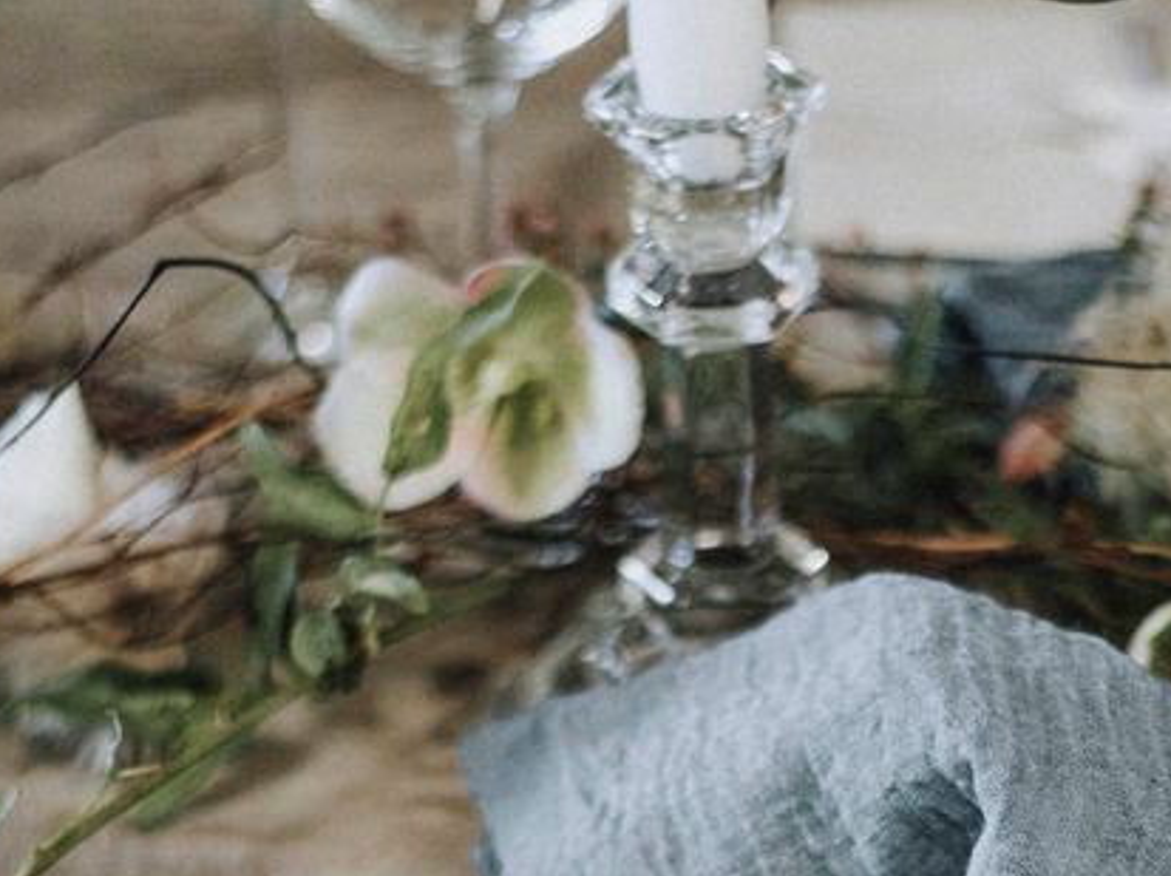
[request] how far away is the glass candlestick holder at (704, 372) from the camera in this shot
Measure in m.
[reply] Maybe 0.890 metres.
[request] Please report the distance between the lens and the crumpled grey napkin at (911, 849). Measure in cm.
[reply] About 78.6 centimetres from the camera.
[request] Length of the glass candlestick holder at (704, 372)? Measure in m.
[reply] I'd guess 0.133 metres.
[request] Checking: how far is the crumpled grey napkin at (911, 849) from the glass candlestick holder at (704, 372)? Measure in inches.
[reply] That's roughly 5.9 inches.
